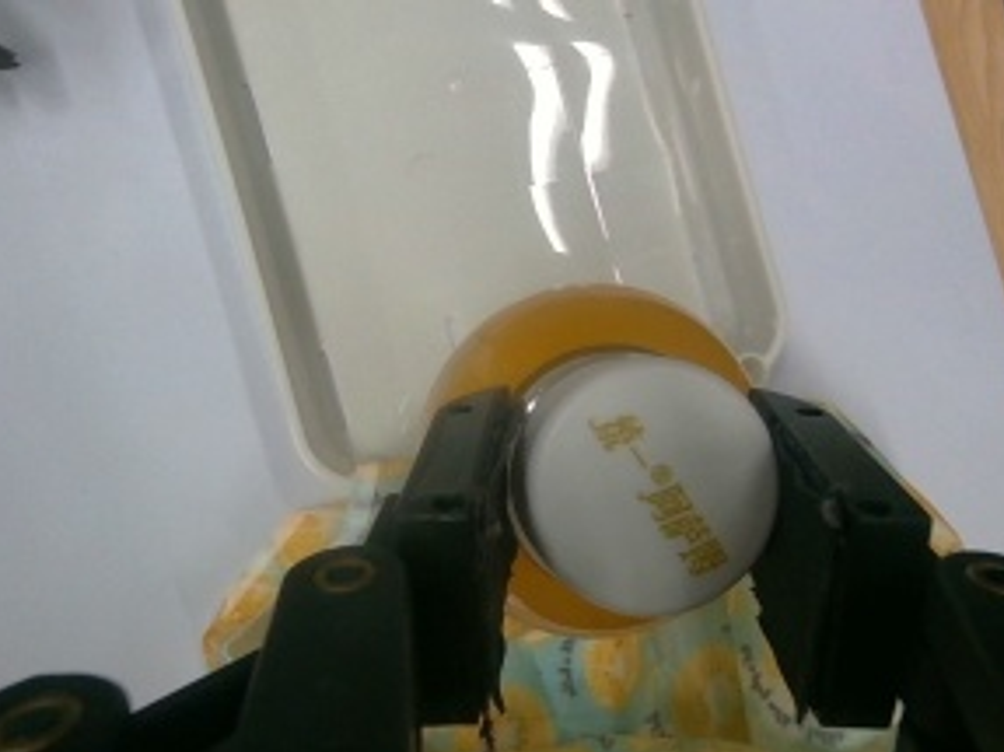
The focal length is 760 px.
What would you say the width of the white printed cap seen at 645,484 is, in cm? roughly 3.2 cm
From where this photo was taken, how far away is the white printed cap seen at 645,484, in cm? Roughly 9.3 cm.
